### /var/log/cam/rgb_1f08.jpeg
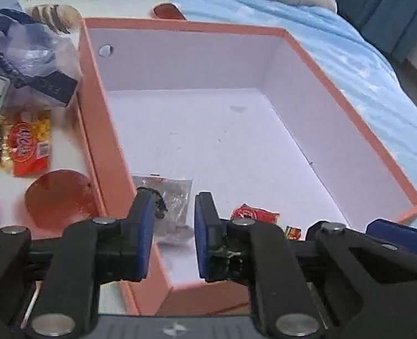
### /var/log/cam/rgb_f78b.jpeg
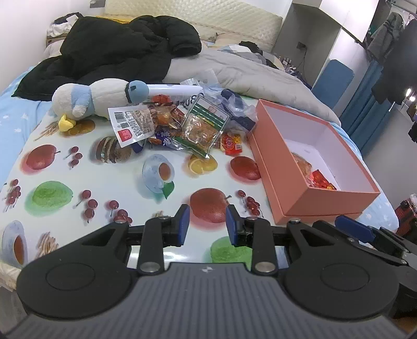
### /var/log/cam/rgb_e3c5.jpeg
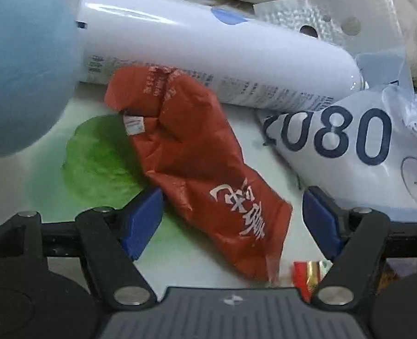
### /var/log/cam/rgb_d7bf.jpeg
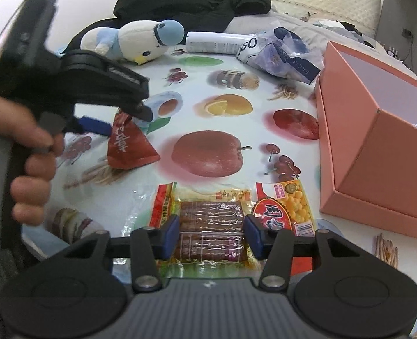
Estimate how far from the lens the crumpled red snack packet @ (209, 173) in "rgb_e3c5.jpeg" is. 155 millimeters
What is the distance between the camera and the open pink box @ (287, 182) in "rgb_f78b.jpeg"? 363 millimeters
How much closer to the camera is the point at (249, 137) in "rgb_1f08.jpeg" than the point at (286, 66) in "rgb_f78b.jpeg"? 1335 millimeters
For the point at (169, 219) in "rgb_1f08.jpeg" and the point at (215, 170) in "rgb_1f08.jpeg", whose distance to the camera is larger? the point at (215, 170) in "rgb_1f08.jpeg"
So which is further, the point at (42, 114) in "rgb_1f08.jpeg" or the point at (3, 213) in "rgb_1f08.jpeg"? the point at (42, 114) in "rgb_1f08.jpeg"
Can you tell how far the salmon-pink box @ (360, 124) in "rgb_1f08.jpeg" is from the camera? 477 millimeters
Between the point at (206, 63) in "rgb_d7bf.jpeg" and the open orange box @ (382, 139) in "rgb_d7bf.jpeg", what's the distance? 432 millimeters
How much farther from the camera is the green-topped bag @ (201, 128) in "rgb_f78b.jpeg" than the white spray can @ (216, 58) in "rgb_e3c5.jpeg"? 317 millimeters
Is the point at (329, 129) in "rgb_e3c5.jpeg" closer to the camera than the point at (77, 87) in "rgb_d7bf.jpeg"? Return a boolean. false
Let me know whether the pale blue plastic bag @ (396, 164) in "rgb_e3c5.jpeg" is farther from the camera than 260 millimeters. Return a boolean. false
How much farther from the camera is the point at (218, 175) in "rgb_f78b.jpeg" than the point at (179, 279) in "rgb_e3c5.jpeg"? 288 millimeters
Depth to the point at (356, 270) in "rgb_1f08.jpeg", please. 82 millimeters
